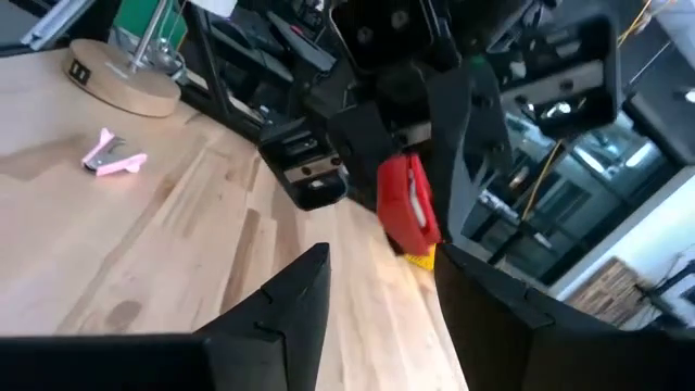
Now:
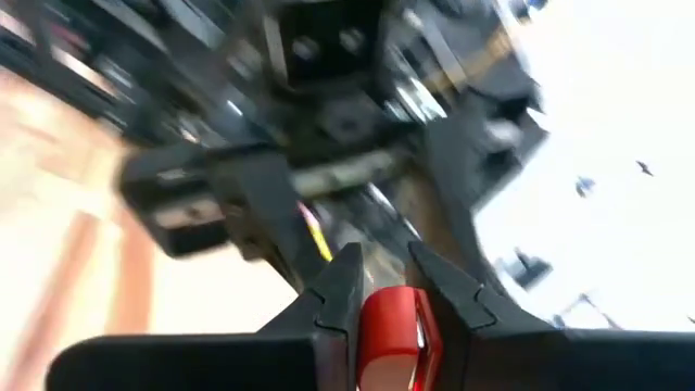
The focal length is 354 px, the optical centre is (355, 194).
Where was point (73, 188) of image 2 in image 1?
[240, 188]
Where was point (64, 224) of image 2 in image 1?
[237, 213]
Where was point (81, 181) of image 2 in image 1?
[245, 183]
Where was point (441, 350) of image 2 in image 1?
on the gripper
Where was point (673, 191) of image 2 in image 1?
out of view
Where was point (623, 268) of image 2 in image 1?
out of view
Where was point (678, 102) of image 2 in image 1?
out of view
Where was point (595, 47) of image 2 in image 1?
out of view
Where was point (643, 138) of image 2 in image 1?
out of view
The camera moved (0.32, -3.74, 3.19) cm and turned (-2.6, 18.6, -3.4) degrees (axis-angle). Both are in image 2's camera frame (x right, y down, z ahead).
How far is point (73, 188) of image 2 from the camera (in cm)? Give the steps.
In image 1: (240, 188)
Lens distortion: small
Corrected for the turn = (240, 188) rotated by (2.6, -18.6, 3.4) degrees = (93, 157)
Parallax in y = 157 − 188 = -31 px
Pixels from centre = 157 − 194 = -37 px
Depth = (focal length × move down − pixels from centre × move ahead) / parallax = (354 × (-3.74) − (-37) × 3.19) / (-31) = (-1323.96 − (-118.03)) / (-31) = -1205.93 / (-31) = 38.9 cm
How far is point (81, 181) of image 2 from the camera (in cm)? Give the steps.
In image 1: (245, 183)
Lens distortion: small
Corrected for the turn = (245, 183) rotated by (2.6, -18.6, 3.4) degrees = (100, 152)
Parallax in y = 152 − 181 = -29 px
Pixels from centre = 152 − 194 = -42 px
Depth = (focal length × move down − pixels from centre × move ahead) / parallax = (354 × (-3.74) − (-42) × 3.19) / (-29) = (-1323.96 − (-133.98)) / (-29) = -1189.98 / (-29) = 41.0 cm
